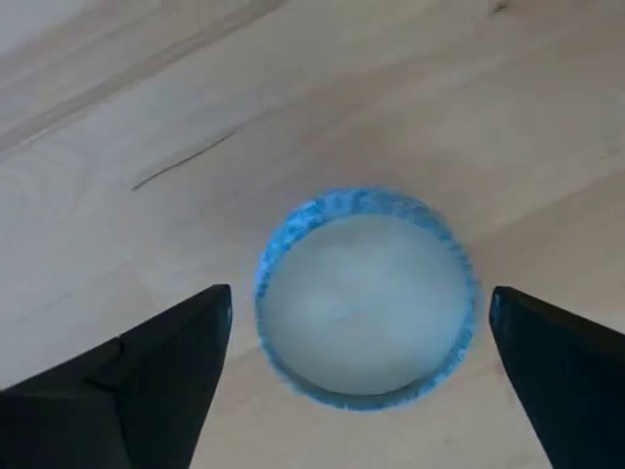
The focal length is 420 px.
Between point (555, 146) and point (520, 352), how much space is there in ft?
0.259

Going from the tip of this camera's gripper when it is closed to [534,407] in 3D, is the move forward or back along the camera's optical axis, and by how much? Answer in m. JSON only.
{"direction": "back", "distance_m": 0.022}

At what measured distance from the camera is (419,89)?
0.132 metres

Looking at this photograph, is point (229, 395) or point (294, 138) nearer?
point (294, 138)

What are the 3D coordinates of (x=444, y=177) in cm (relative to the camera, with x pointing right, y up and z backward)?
(4.4, 1.9, -13.8)

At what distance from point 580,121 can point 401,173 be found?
0.061 m

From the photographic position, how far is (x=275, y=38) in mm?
128

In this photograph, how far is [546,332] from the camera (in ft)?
0.270

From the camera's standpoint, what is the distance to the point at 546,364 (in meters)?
0.083

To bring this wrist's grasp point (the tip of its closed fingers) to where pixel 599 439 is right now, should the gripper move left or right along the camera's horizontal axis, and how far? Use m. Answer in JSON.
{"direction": "right", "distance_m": 0.035}

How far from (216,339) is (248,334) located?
5.5cm

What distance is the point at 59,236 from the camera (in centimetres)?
14.1

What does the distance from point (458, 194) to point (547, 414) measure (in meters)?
0.076

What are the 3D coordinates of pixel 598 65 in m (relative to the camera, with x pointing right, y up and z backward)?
(0.091, 0.054, -0.130)

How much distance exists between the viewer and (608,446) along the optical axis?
0.221ft

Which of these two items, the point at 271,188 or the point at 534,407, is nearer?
the point at 534,407

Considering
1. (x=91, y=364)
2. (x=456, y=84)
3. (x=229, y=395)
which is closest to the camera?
(x=91, y=364)

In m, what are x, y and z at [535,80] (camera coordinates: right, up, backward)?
(0.071, 0.049, -0.131)

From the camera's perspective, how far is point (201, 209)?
0.458ft

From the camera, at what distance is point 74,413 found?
0.169ft

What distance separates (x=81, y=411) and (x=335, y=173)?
10.1 centimetres

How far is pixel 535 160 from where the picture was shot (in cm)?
13.7

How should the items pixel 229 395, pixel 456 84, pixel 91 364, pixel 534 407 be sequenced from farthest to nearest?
pixel 229 395 > pixel 456 84 > pixel 534 407 > pixel 91 364

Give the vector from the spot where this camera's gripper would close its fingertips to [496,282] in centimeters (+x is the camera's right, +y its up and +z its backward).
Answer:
(5.1, 0.1, -3.8)

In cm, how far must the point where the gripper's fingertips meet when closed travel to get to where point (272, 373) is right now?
6.2

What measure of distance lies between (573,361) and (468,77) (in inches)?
3.62

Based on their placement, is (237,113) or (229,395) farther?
(229,395)
